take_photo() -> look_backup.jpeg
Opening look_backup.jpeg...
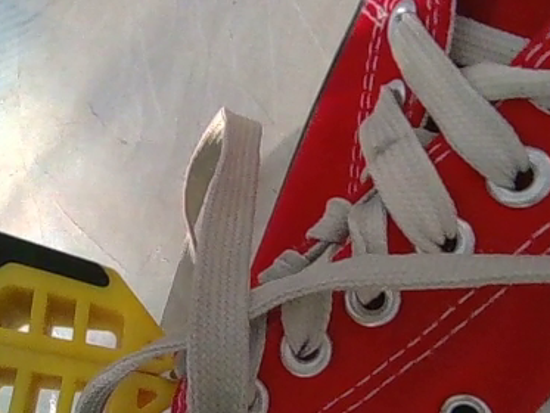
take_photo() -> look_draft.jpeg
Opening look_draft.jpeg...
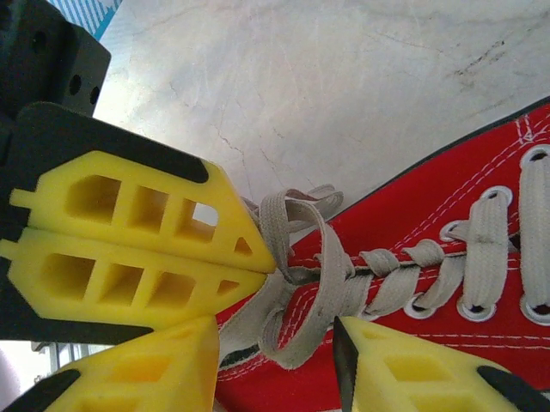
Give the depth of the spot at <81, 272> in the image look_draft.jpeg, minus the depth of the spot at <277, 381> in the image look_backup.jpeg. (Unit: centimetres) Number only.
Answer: -2.1
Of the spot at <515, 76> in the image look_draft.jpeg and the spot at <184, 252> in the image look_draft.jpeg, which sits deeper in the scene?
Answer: spot at <515, 76> in the image look_draft.jpeg
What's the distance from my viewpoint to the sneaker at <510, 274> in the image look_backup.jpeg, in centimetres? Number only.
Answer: 9.2
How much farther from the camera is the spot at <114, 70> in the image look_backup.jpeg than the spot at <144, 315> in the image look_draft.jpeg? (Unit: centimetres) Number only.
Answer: 19.7
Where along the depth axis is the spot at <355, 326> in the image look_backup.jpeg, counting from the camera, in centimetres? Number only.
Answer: 10.4
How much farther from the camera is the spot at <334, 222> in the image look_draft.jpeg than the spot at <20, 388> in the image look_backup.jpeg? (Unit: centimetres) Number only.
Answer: 2.5
